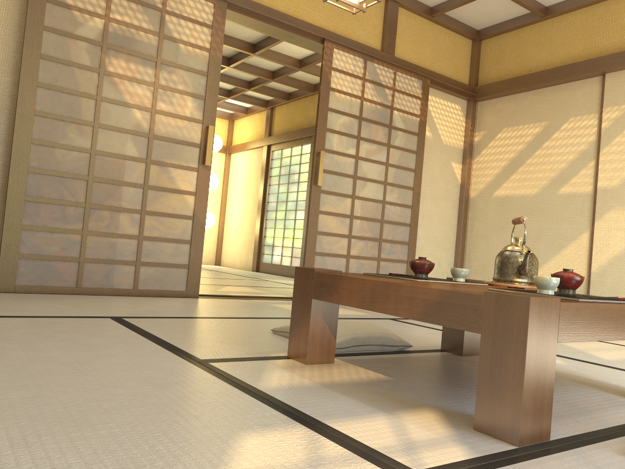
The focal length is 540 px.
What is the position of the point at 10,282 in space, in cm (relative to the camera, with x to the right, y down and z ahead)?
(-186, 30, 333)

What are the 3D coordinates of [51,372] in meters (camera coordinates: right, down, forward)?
(-0.75, 0.39, 1.55)

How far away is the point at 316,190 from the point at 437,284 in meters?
2.96

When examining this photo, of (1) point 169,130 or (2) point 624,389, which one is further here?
(1) point 169,130

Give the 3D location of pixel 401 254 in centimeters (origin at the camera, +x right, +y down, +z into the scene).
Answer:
(86, 19, 527)

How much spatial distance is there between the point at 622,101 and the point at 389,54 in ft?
6.81

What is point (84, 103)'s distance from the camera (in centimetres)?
356

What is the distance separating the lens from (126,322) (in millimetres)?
2577

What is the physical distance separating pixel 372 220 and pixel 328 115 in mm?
1046

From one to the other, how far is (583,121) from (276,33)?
9.44ft

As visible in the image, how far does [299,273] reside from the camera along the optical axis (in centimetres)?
205

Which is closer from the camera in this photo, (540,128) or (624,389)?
(624,389)

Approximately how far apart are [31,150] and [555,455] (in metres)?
3.33

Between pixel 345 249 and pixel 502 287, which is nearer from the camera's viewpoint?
pixel 502 287

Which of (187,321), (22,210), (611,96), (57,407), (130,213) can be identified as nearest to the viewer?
(57,407)

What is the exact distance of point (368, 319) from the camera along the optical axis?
12.0 ft

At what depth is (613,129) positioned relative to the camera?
469 centimetres

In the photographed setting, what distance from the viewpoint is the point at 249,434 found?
1.18 metres

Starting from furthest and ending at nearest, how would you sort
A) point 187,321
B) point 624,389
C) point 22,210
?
point 22,210
point 187,321
point 624,389

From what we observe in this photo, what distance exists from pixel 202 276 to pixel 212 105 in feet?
9.81

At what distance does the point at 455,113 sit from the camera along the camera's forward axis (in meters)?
5.82

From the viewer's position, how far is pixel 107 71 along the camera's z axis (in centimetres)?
364

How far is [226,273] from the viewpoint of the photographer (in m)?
7.98
